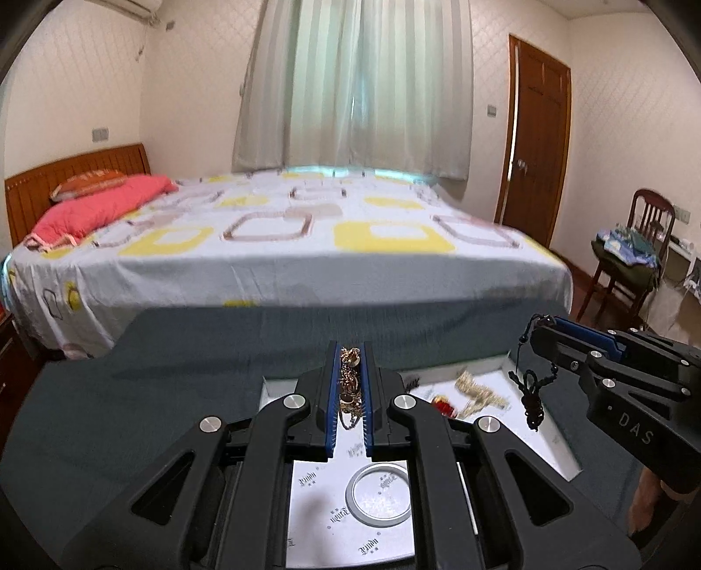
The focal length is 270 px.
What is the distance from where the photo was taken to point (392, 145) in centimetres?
161.3

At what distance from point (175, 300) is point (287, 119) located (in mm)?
1501

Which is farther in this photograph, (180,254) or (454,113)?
(454,113)

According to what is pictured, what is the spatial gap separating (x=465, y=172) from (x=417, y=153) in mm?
426

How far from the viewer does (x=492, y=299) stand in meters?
0.534

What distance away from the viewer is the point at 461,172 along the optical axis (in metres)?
1.759

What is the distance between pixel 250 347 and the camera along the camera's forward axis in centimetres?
38.0

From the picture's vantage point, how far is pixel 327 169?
1677 mm

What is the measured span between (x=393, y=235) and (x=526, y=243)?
420mm

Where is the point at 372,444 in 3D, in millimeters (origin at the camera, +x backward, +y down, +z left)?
(-62, 42, -6)

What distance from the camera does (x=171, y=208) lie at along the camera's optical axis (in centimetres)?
88.6

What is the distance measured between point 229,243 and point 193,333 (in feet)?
0.763

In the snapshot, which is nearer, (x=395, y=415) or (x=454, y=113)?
(x=395, y=415)

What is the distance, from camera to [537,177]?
5.952ft

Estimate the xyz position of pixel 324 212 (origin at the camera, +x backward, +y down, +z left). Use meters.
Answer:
(-0.767, -0.206, 0.076)

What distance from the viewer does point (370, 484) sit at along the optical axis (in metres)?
0.204

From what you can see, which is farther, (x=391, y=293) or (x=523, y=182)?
(x=523, y=182)

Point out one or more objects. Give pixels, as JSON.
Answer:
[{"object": "dark cord", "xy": [532, 395]}, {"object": "pale bead strand", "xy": [478, 393]}, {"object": "white bangle", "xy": [379, 493]}, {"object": "gold chain necklace", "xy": [349, 386]}, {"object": "white tray", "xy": [565, 456]}, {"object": "red tassel", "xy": [445, 406]}]
